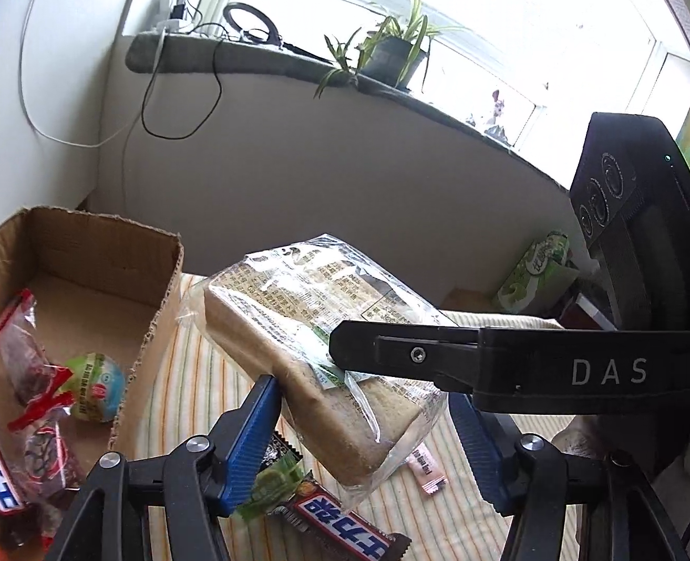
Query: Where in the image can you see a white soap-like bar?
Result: I can't find the white soap-like bar in this picture.
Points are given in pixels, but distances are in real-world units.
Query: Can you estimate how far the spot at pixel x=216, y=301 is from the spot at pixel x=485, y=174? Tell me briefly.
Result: approx 71.8 centimeters
